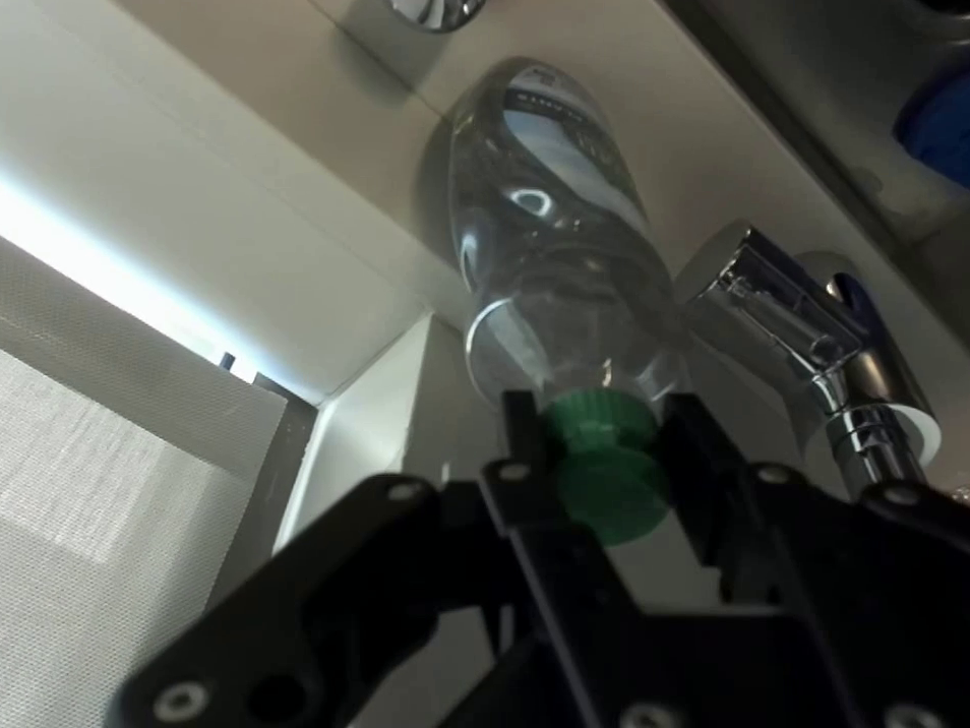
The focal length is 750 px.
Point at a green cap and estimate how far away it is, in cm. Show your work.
Location: (613, 494)
Opposite edges: (595, 388), (622, 543)
Apparent size = sqrt((622 - 595)^2 + (543 - 388)^2) = 157 px
Real size: about 3.4 cm
Depth = focal length * real size / apparent size = 750 * 3.4 / 157 = 16.2 cm
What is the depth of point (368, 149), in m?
0.29
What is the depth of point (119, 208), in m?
0.28
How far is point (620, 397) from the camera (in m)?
0.16
